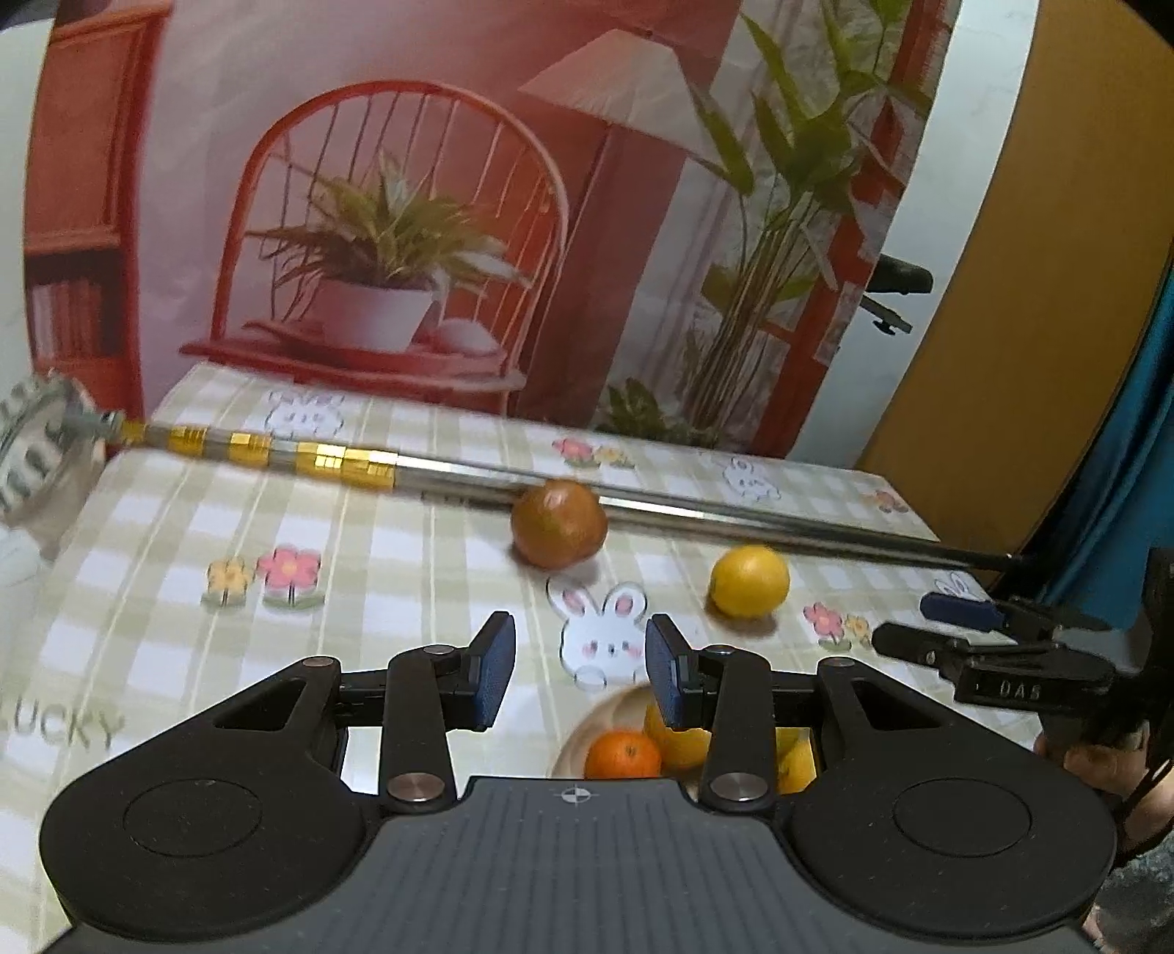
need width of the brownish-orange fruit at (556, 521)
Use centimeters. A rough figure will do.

About 6 centimeters.

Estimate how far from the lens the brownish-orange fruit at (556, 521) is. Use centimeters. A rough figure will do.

Maybe 36 centimeters.

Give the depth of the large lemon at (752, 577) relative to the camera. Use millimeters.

377 millimeters.

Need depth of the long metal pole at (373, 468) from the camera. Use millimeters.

About 386 millimeters from the camera.

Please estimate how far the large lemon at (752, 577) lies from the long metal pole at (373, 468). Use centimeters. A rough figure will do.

The distance is about 29 centimeters.

